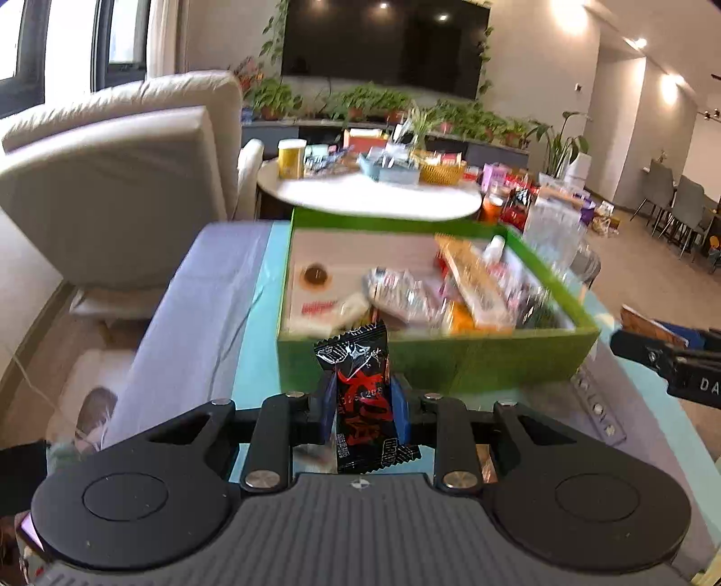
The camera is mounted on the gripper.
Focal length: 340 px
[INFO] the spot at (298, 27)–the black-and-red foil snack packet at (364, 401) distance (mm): 2676
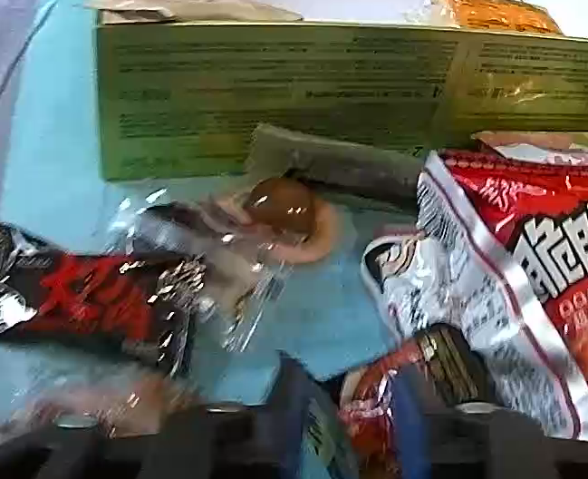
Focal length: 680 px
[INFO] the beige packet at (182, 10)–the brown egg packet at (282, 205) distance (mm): 79
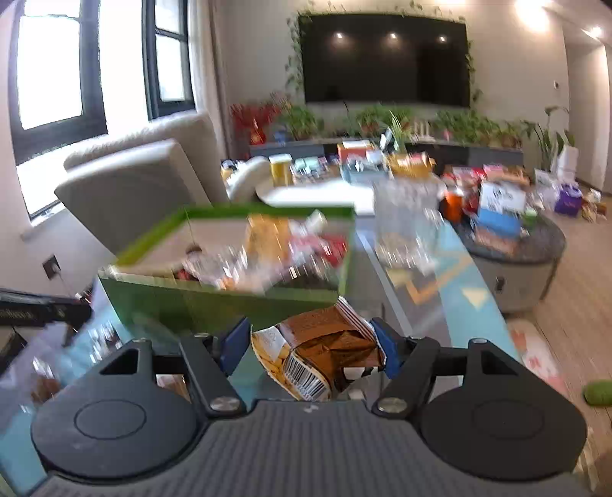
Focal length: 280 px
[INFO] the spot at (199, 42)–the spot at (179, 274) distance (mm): 2485
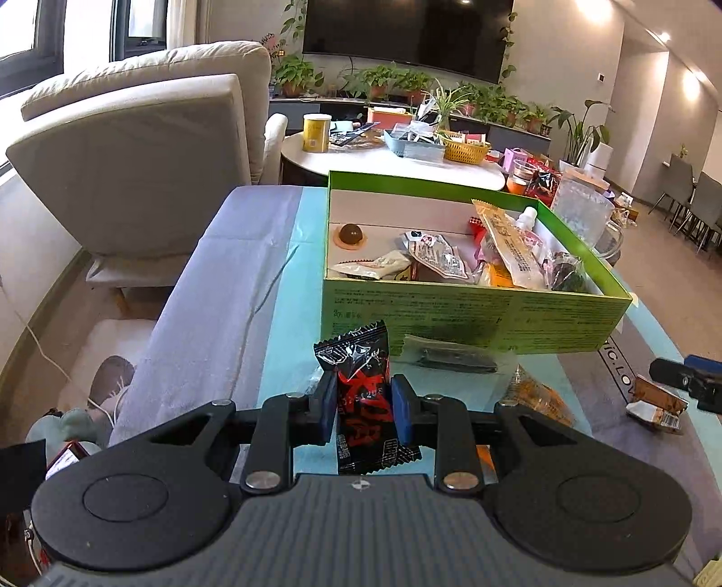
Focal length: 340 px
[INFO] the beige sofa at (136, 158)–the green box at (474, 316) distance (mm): 647
